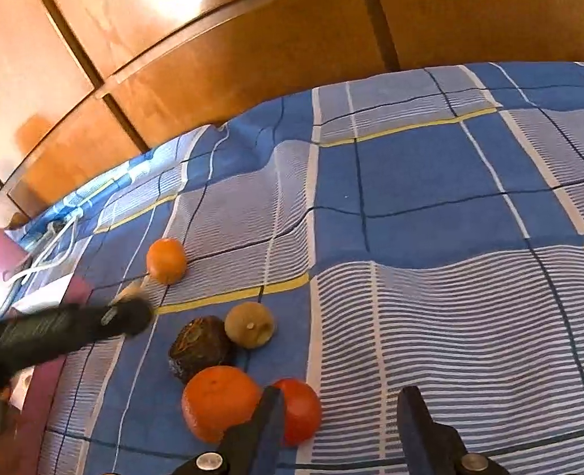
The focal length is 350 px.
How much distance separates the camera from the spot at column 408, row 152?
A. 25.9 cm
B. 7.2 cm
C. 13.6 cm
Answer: A
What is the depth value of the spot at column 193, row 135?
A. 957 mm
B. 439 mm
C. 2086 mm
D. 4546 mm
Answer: B
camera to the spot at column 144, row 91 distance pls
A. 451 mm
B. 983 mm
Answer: A
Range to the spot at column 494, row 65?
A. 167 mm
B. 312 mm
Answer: B
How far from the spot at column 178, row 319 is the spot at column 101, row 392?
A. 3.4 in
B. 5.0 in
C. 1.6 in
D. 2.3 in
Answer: A
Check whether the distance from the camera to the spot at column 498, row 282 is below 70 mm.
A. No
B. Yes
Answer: A
